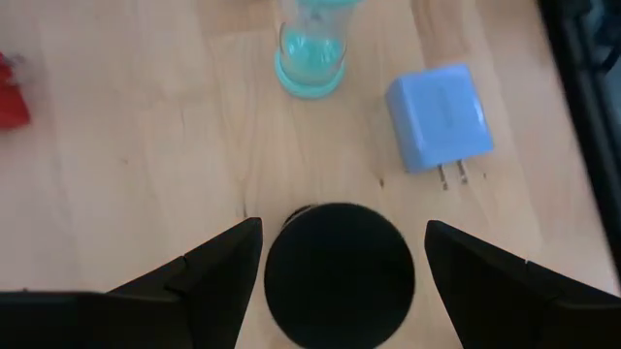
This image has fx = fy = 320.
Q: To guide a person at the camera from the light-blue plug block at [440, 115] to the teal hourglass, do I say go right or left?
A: Left
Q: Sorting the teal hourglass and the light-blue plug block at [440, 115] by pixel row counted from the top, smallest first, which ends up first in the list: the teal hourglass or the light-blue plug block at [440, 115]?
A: The teal hourglass
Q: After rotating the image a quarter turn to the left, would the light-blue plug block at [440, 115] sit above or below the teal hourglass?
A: Above
